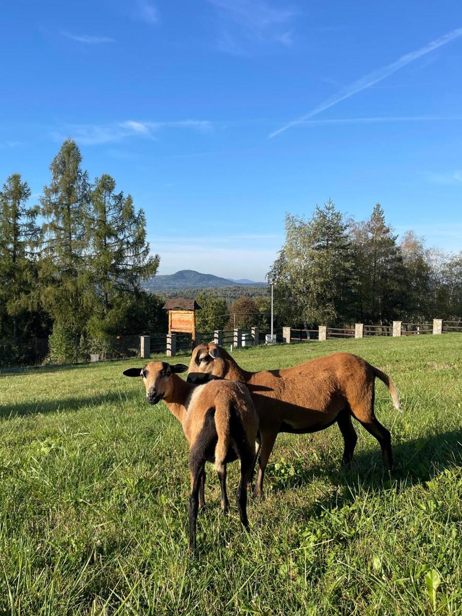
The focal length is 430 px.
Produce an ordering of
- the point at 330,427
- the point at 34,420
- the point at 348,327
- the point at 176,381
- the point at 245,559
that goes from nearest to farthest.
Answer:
the point at 245,559
the point at 176,381
the point at 330,427
the point at 34,420
the point at 348,327

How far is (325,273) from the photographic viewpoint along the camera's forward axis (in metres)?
51.2

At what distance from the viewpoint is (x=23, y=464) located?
4.53 meters

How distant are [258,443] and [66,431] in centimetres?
320

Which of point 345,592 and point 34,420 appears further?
point 34,420

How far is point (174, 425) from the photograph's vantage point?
236 inches

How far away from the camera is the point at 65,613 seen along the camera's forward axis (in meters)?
2.18

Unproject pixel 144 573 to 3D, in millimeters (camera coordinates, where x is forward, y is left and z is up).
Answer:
(2541, 532, -1634)

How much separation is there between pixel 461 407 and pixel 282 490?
378 centimetres

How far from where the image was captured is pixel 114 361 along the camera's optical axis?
29.4m

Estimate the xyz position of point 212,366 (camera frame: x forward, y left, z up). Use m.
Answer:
(5.23, 0.23, -0.73)

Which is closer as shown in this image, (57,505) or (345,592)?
(345,592)

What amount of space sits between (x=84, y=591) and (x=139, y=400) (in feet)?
21.3

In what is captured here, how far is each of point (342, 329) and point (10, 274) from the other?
3335 cm

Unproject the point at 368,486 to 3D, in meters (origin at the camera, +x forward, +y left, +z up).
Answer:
(3.75, -1.22, -1.59)

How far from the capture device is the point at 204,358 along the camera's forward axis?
5295 mm

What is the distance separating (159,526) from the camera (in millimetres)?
3110

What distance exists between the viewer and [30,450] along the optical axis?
495cm

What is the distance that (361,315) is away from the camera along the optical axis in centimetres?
5871

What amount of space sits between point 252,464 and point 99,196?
42.5 meters

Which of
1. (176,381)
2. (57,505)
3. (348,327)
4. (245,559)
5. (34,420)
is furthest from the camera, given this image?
(348,327)

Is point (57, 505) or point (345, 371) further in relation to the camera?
point (345, 371)

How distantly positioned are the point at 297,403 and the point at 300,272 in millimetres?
48705
